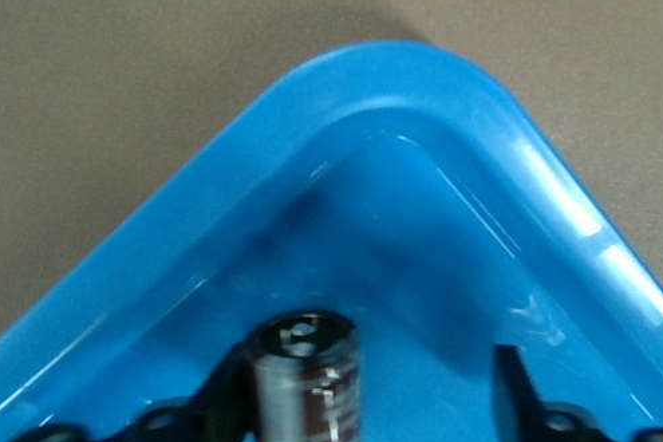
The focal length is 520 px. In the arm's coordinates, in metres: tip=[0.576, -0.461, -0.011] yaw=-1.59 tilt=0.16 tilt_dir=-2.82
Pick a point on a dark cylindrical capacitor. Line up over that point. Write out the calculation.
Dark cylindrical capacitor: at (307, 417)
Spot straight below the gripper: (374, 382)
Offset right in the image ≈ -0.015 m
Offset up in the image ≈ 0.016 m (as if seen from straight overhead; perspective puts the point's pixel below the landing spot)
Image right, in the arm's axes = (cos(yaw), sin(yaw)) = (cos(-1.59), sin(-1.59)) = (-0.019, -1.000)
Image up, in the arm's axes = (-sin(yaw), cos(yaw)) = (1.000, -0.019)
Move = offset right * image right + offset up * image up = -0.015 * (-0.019, -1.000) + 0.016 * (1.000, -0.019) = (0.016, 0.015) m
New position = tip + move = (0.576, -0.461) + (0.016, 0.015) = (0.592, -0.446) m
Distance to move = sqrt(0.016^2 + 0.015^2) = 0.022 m
Lined up to begin with (within 0.02 m)? 0.022 >= 0.02, so no
